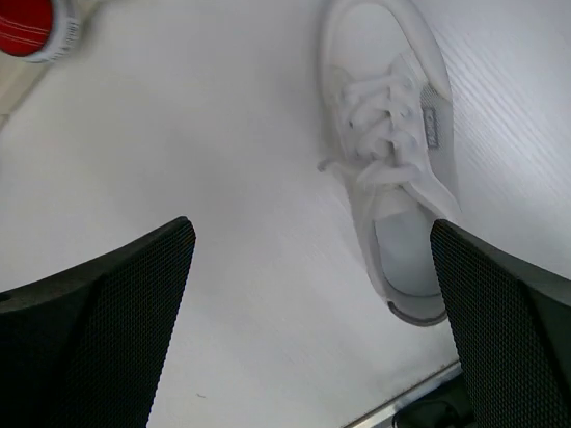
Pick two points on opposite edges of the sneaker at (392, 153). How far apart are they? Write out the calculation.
Actual size ~ 7.8 cm
Edge pixels: (334, 158), (453, 148)
Size in pixels = sqrt((453 - 334)**2 + (158 - 148)**2) = 119 px
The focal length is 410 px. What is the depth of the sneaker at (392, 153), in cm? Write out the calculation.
Distance from the camera = focal length * actual size / size in pixels = 410 * 7.8 / 119 = 26.9 cm
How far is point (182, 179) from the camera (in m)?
0.350
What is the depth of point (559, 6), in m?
0.282
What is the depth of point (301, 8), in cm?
30.9
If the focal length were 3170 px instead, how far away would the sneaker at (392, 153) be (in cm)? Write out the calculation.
Distance from the camera = focal length * actual size / size in pixels = 3170 * 7.8 / 119 = 207.8 cm
